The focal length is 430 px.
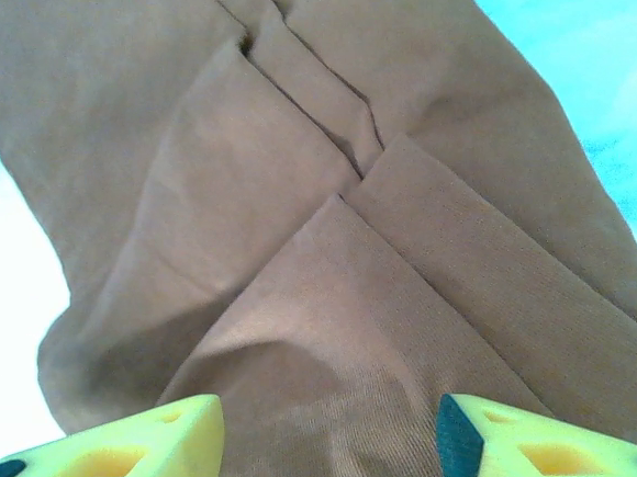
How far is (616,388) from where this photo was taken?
0.122 m

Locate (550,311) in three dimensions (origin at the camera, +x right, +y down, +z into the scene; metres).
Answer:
(0.074, 0.023, 0.133)

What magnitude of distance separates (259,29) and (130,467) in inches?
8.48

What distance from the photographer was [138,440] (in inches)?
2.79

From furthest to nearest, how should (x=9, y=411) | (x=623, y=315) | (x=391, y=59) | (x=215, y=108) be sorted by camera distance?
(x=9, y=411) → (x=215, y=108) → (x=391, y=59) → (x=623, y=315)

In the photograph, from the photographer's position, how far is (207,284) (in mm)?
229

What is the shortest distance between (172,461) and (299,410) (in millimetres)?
92

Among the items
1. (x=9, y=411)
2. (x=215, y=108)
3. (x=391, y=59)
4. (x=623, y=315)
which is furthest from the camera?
(x=9, y=411)

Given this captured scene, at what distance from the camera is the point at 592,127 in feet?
0.513

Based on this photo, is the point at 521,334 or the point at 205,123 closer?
the point at 521,334

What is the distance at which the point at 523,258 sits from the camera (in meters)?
0.141

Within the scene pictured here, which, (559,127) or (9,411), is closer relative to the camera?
(559,127)

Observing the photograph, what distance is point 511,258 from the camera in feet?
0.466

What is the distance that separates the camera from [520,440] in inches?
2.70

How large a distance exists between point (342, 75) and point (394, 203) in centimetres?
7.2

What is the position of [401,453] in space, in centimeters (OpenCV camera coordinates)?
(2.5, 6.5, 12.6)

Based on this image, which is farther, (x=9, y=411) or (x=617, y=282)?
(x=9, y=411)

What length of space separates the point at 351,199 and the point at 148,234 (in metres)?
0.129

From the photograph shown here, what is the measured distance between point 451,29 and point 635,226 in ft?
0.333

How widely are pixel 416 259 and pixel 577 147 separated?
0.068 metres

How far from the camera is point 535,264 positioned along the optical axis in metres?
0.139

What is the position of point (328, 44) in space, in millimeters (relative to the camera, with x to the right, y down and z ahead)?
(5, -90, 203)

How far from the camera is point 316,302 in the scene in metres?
0.163
